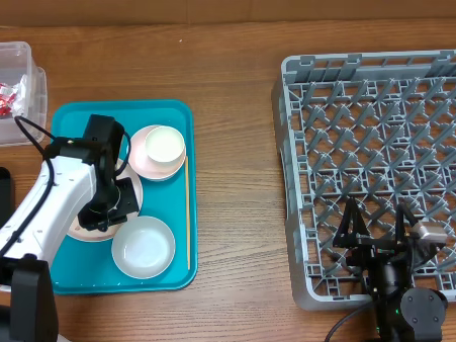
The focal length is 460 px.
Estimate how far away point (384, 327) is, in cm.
65.7
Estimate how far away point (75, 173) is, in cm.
56.3
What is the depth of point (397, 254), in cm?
68.1
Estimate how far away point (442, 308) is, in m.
0.58
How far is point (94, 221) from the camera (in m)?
0.76
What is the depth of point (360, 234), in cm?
67.5
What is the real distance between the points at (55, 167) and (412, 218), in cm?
54.6
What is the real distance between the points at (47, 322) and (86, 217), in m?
0.32
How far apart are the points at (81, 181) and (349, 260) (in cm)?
42.4
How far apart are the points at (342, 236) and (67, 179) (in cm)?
43.1
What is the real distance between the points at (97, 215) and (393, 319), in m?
0.47
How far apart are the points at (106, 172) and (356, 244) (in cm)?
38.0
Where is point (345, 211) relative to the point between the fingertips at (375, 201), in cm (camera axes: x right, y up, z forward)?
-5.3, -1.6, -1.3
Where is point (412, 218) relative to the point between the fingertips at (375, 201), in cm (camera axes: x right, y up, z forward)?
5.1, -2.5, -1.6
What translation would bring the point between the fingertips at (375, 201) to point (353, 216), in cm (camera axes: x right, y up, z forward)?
-5.0, -2.0, -4.1
